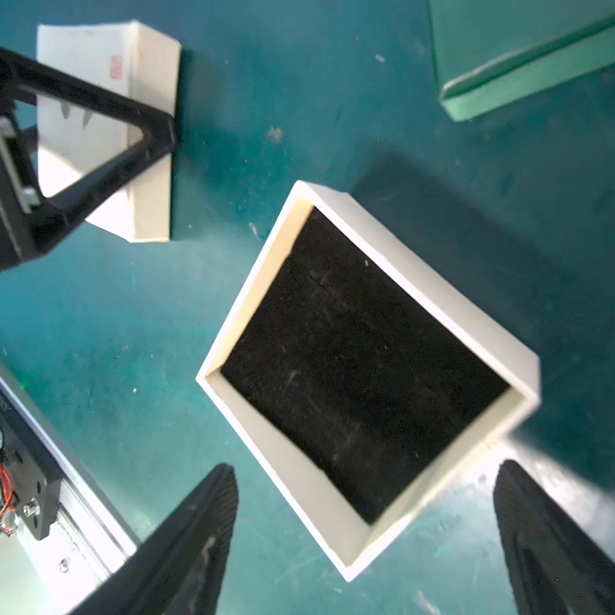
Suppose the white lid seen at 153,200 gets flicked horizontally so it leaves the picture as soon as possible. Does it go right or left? left
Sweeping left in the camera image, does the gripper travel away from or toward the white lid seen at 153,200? toward
